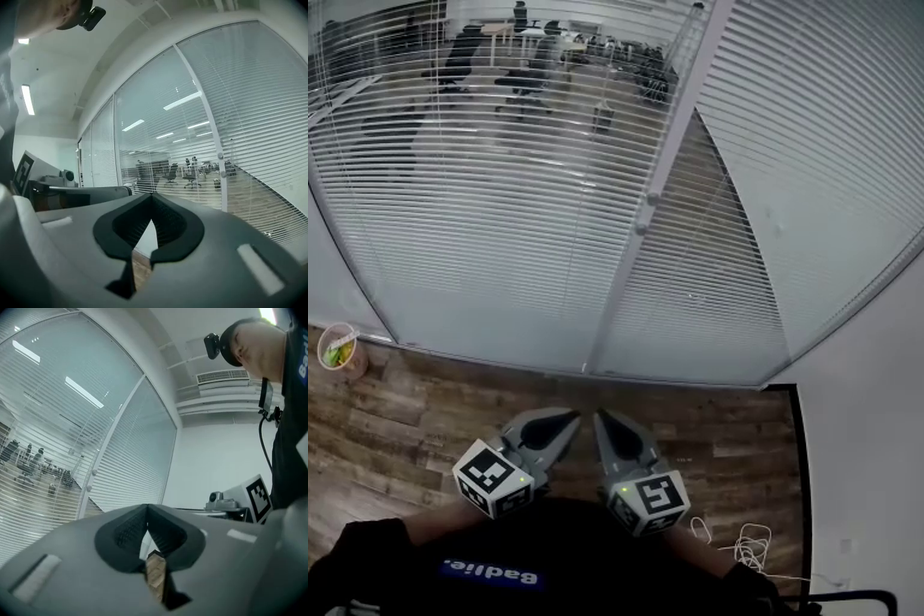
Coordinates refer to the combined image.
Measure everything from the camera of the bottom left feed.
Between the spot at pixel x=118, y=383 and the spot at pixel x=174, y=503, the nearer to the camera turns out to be the spot at pixel x=118, y=383.
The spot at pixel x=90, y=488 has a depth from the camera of 44.3 centimetres.
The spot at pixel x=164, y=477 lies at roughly 115.0 centimetres from the camera.
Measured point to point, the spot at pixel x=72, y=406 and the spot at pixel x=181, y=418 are 171.8 centimetres apart.
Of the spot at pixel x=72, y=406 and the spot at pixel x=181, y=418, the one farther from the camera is the spot at pixel x=181, y=418.
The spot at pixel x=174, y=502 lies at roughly 107.6 centimetres from the camera.
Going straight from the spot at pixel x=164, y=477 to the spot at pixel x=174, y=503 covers 36.2 centimetres.
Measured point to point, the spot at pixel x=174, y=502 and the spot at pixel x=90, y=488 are 95.4 centimetres apart.
